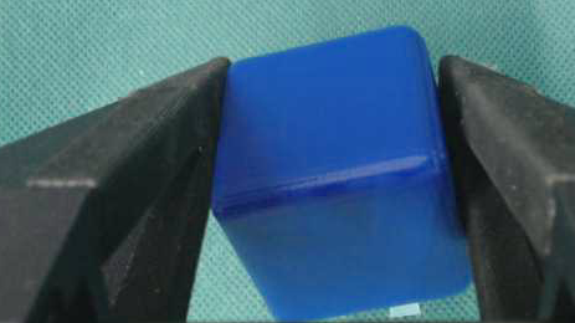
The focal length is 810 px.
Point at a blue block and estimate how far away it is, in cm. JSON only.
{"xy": [335, 168], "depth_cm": 12.9}
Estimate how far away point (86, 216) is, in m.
0.086
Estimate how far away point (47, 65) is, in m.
0.205
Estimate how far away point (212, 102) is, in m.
0.138
